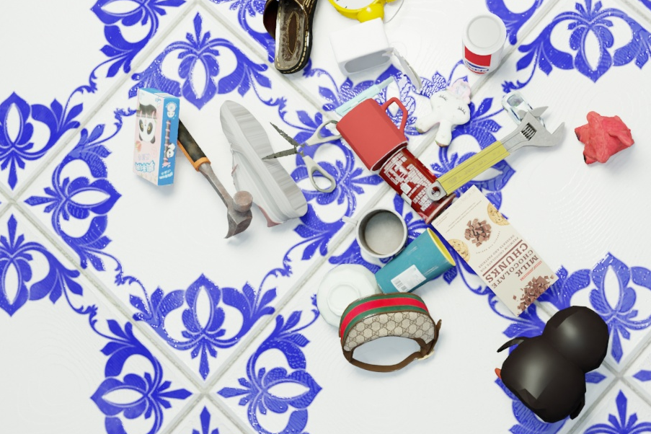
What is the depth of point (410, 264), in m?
1.069
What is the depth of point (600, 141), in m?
1.039
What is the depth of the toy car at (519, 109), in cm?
114.3
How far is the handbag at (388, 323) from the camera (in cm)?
108.6
